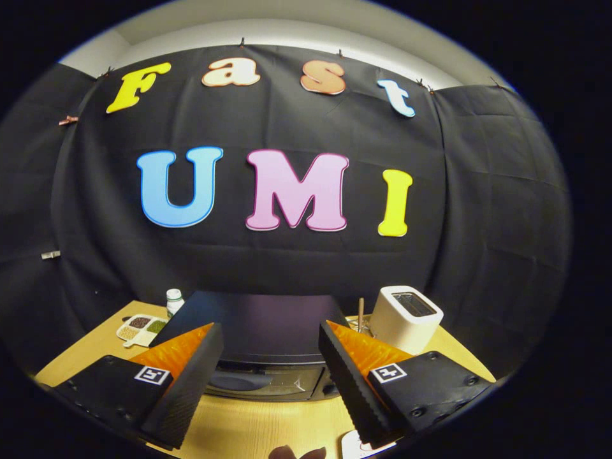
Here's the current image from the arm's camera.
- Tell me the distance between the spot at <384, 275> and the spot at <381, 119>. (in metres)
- 0.795 m
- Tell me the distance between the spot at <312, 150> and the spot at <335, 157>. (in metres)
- 0.090 m
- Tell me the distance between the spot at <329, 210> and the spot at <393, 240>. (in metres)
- 0.335 m
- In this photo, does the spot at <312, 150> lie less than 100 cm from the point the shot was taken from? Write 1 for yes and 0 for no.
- 1
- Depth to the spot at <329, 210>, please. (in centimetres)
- 76.8 cm
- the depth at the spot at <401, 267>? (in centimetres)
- 88.7 cm
